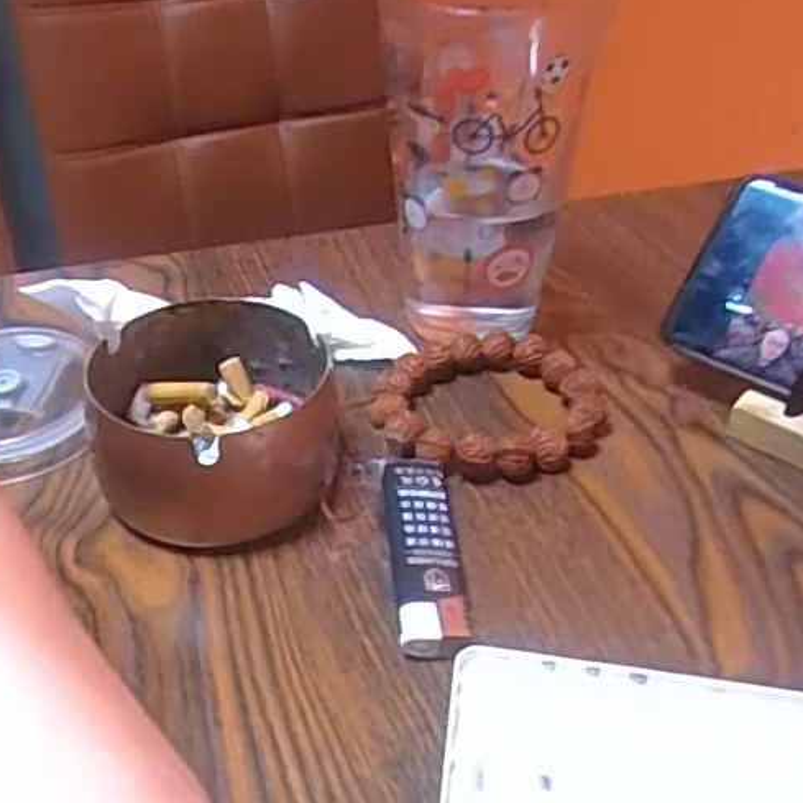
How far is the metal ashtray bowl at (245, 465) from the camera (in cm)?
33.5
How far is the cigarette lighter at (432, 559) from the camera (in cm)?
30.7
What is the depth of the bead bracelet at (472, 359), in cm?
36.6
